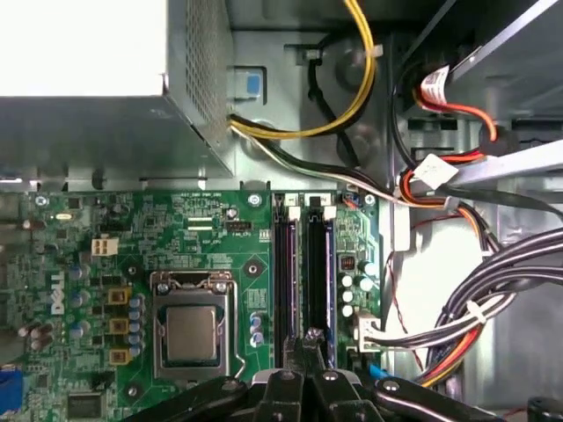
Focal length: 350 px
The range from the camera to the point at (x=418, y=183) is 0.19 metres.
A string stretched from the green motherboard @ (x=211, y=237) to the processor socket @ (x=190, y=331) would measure 0.06 metres.
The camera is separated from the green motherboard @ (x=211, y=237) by 0.22 metres.
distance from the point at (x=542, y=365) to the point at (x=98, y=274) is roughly 0.31 metres
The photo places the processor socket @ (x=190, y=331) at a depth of 0.21 metres.
